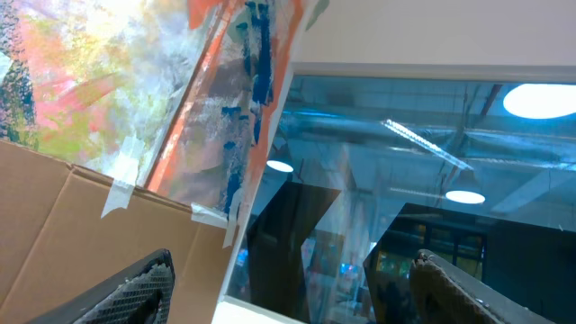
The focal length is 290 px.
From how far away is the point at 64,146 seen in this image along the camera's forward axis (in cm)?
46.8

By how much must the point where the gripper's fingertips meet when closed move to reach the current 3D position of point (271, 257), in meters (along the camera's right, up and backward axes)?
(-0.062, -0.285, -0.882)

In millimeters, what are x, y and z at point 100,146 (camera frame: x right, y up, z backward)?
(-341, 29, -521)

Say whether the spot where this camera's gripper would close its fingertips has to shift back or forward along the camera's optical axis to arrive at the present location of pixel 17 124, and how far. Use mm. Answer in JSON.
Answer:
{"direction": "forward", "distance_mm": 315}

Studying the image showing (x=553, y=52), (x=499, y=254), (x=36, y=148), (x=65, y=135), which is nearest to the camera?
(x=36, y=148)

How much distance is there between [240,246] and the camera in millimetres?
1008

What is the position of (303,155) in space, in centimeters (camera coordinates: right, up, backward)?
(5.0, 2.6, -106.9)

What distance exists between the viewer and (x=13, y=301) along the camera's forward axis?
1.400ft

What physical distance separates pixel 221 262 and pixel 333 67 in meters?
0.821

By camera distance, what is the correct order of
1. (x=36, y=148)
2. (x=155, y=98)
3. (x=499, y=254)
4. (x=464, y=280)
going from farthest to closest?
(x=499, y=254) > (x=155, y=98) > (x=36, y=148) > (x=464, y=280)

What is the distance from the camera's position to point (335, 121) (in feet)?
3.550

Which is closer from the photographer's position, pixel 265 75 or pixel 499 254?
pixel 499 254

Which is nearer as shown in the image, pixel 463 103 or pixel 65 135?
pixel 65 135

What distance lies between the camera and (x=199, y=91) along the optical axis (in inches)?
28.96

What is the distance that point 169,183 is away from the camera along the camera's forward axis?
0.683m

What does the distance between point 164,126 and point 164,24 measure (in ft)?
0.704

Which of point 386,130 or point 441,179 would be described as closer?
point 441,179

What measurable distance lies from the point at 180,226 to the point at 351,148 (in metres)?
0.607

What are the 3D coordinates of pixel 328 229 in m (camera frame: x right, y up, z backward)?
(0.123, -0.219, -0.948)

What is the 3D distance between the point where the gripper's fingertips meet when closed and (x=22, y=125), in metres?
0.509

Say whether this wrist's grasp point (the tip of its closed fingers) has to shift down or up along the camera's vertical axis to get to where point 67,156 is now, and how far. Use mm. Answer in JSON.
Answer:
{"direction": "up", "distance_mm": 44}

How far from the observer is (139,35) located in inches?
22.24

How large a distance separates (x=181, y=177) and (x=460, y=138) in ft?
2.787

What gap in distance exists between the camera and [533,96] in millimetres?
915

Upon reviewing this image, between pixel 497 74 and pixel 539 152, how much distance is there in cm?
28.5

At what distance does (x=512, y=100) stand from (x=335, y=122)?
572 mm

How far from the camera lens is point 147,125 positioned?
0.607 meters
